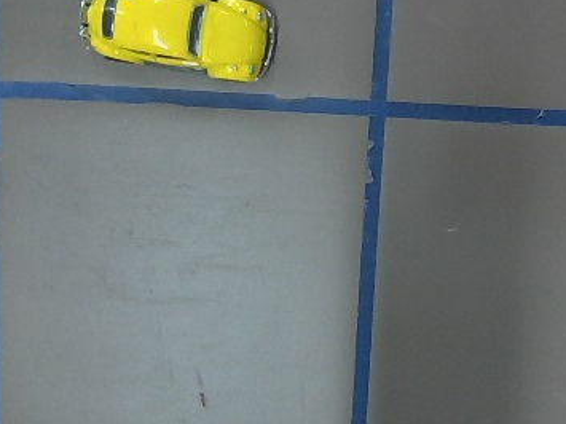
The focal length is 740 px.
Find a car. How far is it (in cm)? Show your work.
Position in the image: (134, 21)
Endpoints: (81, 14), (273, 46)
Size in the image = sqrt((273 - 81)^2 + (46 - 14)^2) = 195 px
True size: about 11.3 cm
Depth = focal length * true size / size in the image = 740 * 11.3 / 195 = 42.9 cm
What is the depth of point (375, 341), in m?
0.480
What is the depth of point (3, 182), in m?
0.464
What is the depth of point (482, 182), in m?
0.466
